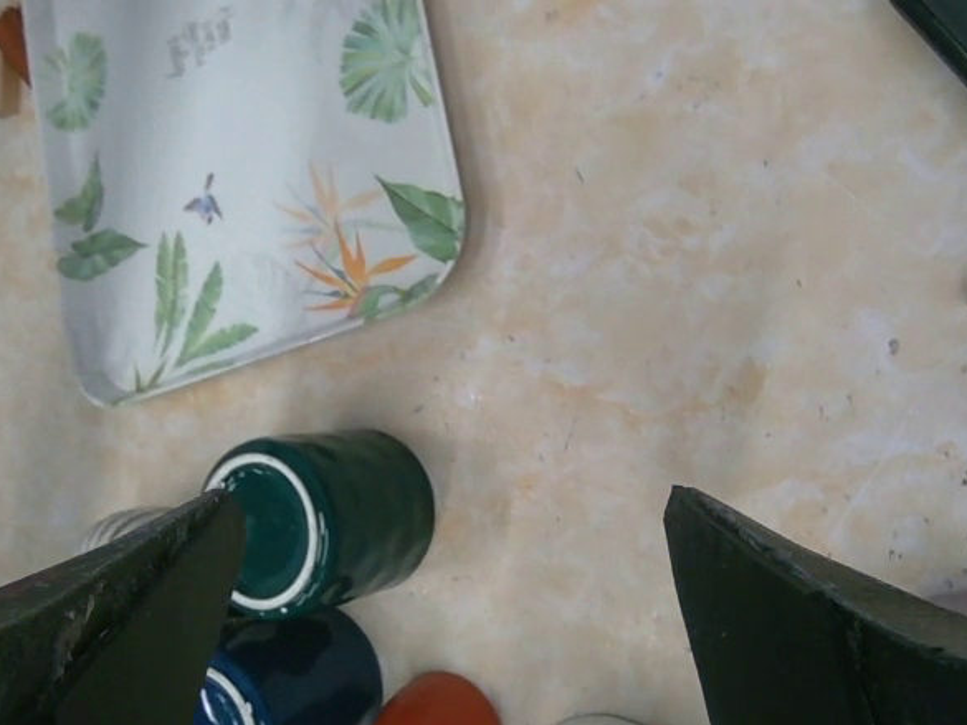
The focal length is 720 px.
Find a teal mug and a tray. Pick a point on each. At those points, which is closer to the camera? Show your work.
Teal mug: pixel (333, 491), depth ≈ 31.1 cm
Tray: pixel (253, 185), depth ≈ 42.6 cm
Comparison: 31.1 < 42.6
Closer to the camera: teal mug
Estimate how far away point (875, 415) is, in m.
0.286
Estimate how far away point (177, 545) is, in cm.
11.5
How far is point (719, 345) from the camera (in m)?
0.313
